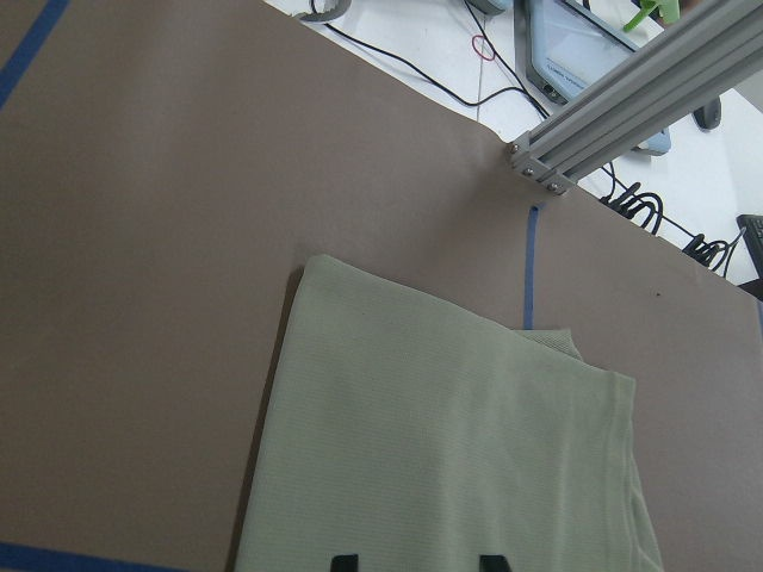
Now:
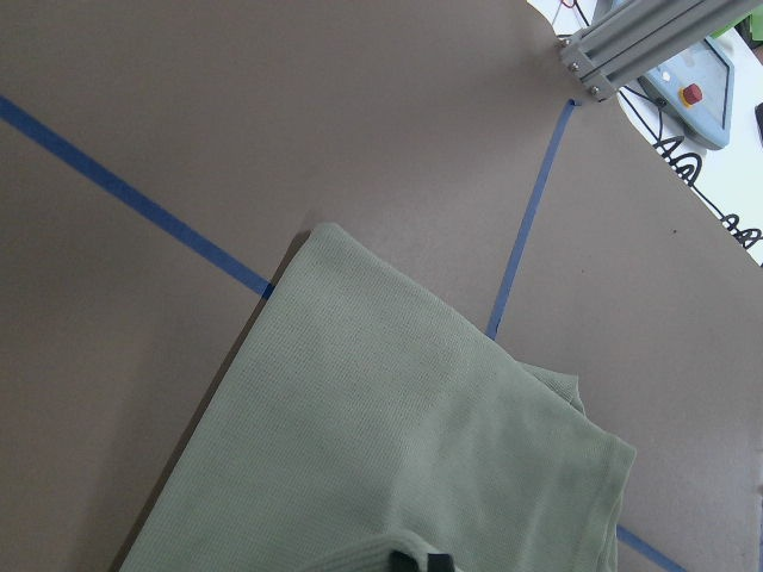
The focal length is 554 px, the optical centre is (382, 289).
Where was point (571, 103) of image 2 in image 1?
[534, 209]
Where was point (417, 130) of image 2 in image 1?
[402, 321]
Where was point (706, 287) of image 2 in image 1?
[700, 338]
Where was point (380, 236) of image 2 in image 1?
[399, 466]
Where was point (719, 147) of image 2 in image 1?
[663, 152]
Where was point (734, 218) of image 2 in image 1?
[701, 236]
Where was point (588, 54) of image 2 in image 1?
[541, 159]
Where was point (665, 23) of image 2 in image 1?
[617, 126]
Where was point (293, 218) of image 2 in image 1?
[311, 499]
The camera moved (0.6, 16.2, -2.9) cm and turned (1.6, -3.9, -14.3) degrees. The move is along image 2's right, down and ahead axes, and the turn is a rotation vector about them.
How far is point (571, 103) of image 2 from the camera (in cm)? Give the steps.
In image 1: (534, 209)
Lens distortion: small
With the camera's turn undone = (534, 209) rotated by (-1.6, 3.9, 14.3) degrees = (588, 268)
Parallax in y = 268 - 103 = 165 px
Pixels from centre = 268 - 289 = -21 px
Depth = (focal length × move down - pixels from centre × move ahead) / parallax = (554 × 16.2 - (-21) × (-2.9)) / 165 = (8974.8 - 60.9) / 165 = 8913.9 / 165 = 54.0 cm
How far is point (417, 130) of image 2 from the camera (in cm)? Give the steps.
In image 1: (402, 321)
Lens distortion: small
With the camera's turn undone = (402, 321) rotated by (-1.6, 3.9, 14.3) degrees = (429, 345)
Parallax in y = 345 - 130 = 215 px
Pixels from centre = 345 - 289 = 56 px
Depth = (focal length × move down - pixels from centre × move ahead) / parallax = (554 × 16.2 - 56 × (-2.9)) / 215 = (8974.8 - (-162.4)) / 215 = 9137.2 / 215 = 42.5 cm
